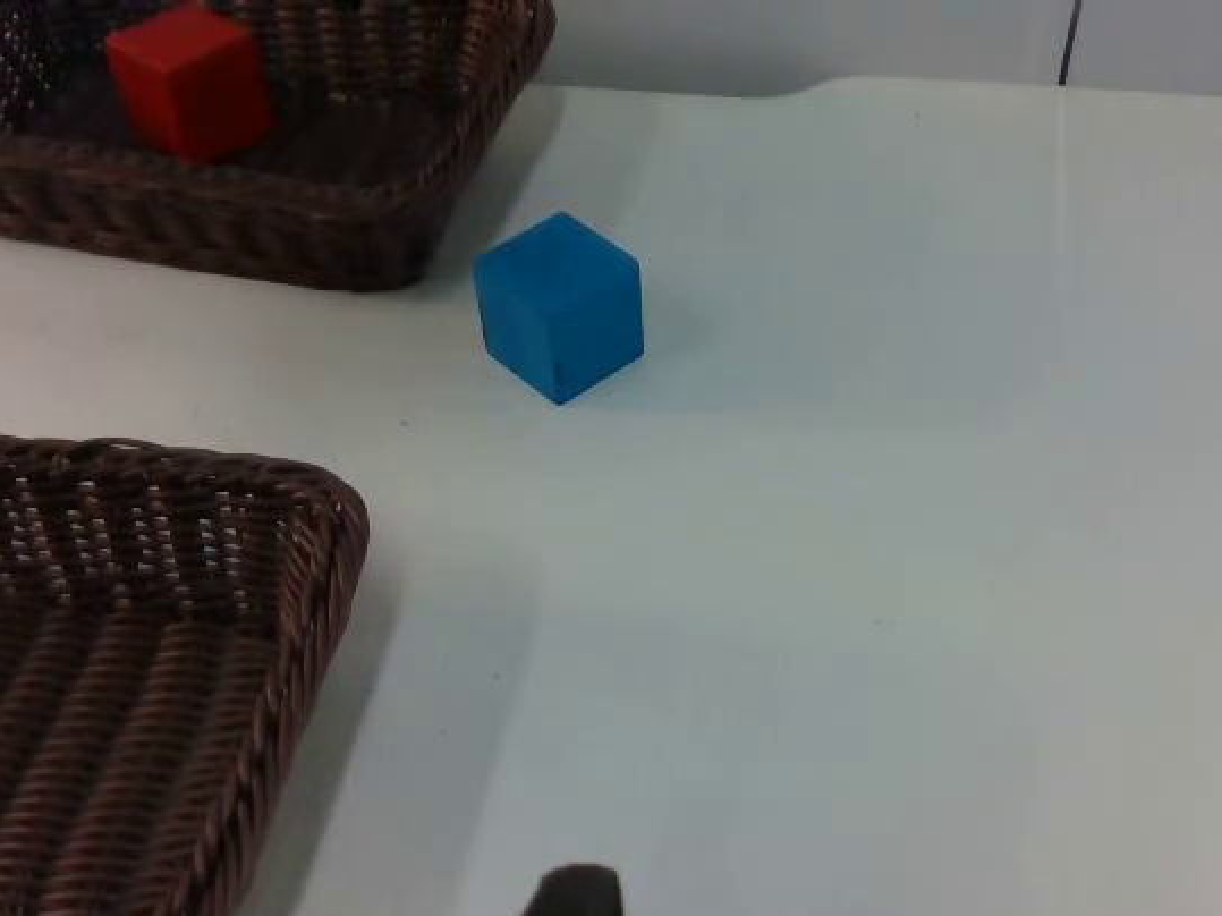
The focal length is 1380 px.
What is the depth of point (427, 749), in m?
0.46
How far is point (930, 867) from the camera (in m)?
0.43
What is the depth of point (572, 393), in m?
0.57
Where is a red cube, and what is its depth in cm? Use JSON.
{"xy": [191, 78], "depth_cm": 62.5}
